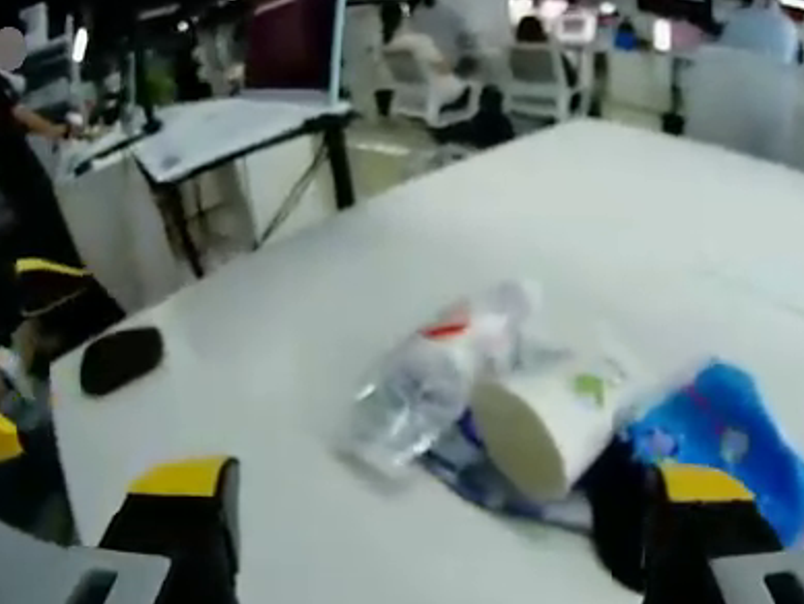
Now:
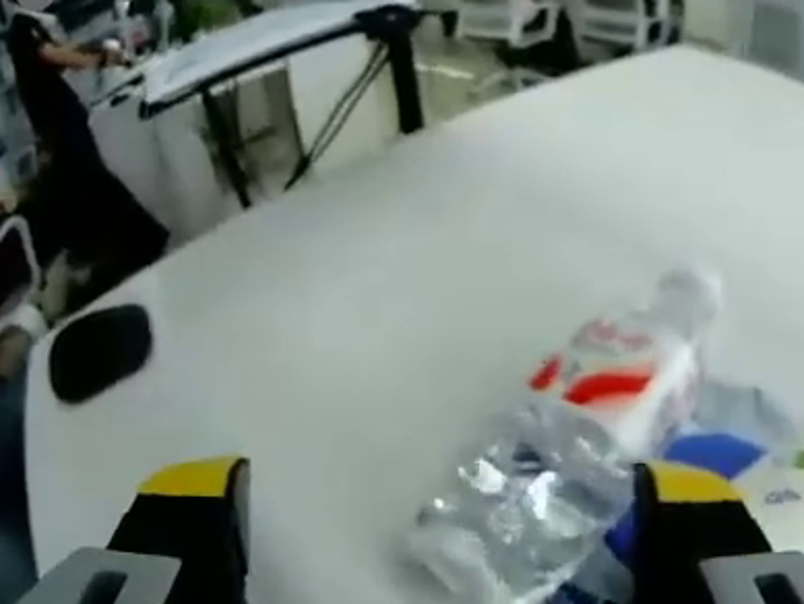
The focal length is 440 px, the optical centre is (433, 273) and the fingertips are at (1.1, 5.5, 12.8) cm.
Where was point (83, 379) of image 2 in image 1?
[107, 378]
